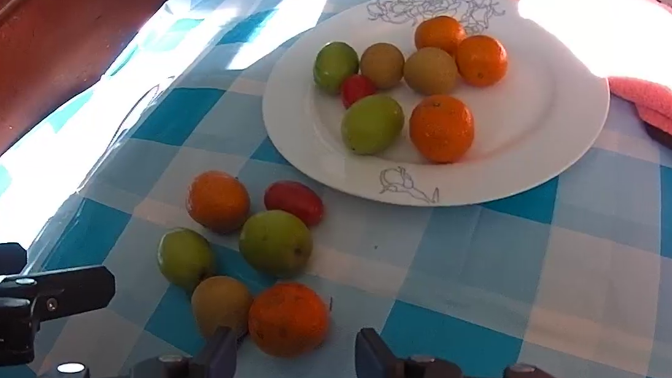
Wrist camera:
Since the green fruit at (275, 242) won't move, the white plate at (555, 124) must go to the left in the image to meet it.
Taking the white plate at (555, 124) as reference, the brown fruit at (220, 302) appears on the left side in the photo.
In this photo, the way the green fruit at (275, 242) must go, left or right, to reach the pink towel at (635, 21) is right.
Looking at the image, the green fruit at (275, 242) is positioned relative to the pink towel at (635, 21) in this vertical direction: down.
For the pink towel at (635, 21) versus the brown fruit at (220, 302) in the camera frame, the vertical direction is up.
